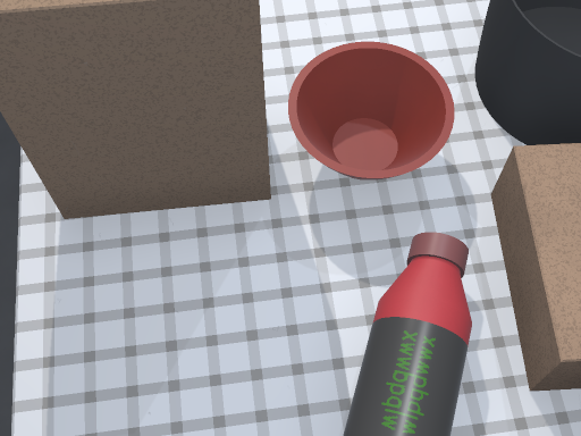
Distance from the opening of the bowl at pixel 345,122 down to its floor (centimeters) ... 3.9
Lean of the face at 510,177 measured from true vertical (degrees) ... 0
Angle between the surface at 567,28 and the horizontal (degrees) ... 0
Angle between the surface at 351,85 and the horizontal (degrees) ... 61
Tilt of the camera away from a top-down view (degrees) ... 27
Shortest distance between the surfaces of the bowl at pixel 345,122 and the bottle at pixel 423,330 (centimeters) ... 3.2
